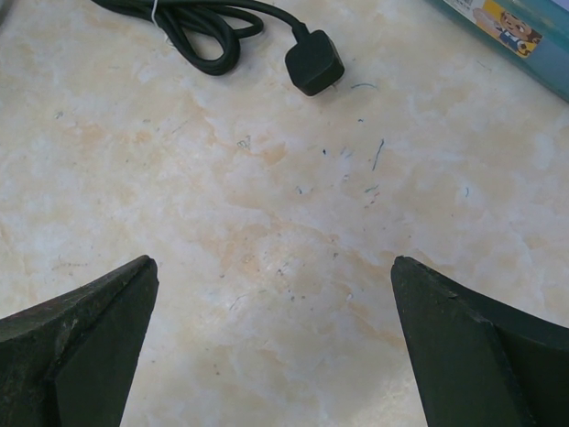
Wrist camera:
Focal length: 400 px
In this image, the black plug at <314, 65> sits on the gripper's right.
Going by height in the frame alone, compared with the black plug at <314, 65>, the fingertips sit lower.
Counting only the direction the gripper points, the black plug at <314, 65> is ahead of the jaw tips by 0.166m.
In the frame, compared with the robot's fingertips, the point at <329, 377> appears lower.
